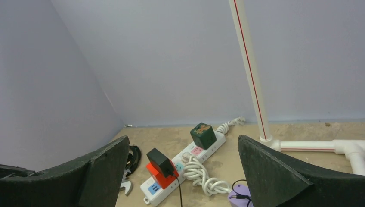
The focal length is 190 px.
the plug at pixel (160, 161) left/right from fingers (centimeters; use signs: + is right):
-6.0
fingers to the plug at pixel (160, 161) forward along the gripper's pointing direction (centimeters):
13.3
